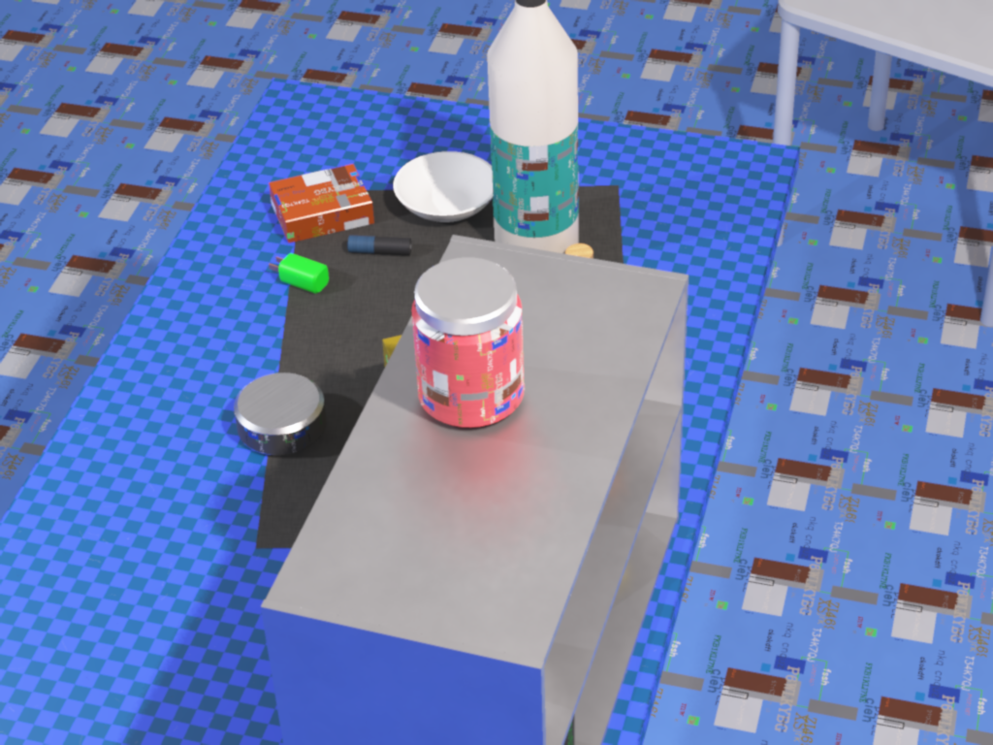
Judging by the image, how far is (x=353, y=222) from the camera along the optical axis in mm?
2162

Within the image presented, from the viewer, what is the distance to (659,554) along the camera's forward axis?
179.9 cm

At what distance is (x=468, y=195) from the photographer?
2.197 m

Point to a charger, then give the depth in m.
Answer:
(302, 273), 2.076 m

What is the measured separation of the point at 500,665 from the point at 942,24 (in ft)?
6.214

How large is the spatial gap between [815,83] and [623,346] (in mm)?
2219

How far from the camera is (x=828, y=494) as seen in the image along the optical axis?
293.4 centimetres

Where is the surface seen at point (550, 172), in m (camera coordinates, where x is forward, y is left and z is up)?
(2.029, -0.054, 0.199)

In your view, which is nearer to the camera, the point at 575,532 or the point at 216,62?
the point at 575,532

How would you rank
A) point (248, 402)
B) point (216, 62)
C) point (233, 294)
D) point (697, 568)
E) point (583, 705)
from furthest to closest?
point (216, 62), point (697, 568), point (233, 294), point (248, 402), point (583, 705)

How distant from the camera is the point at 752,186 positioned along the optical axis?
2.200 meters

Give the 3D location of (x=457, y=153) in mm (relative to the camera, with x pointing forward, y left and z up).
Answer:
(2209, 43, 237)

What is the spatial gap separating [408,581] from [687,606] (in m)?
1.420

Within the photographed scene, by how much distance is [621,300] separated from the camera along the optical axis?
1629mm

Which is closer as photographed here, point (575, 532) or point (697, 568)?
point (575, 532)

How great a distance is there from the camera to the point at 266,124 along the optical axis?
2313 millimetres

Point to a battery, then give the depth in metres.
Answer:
(379,244), 2.121 metres

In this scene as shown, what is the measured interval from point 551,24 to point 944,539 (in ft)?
4.003

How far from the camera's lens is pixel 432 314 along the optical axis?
146.0 cm
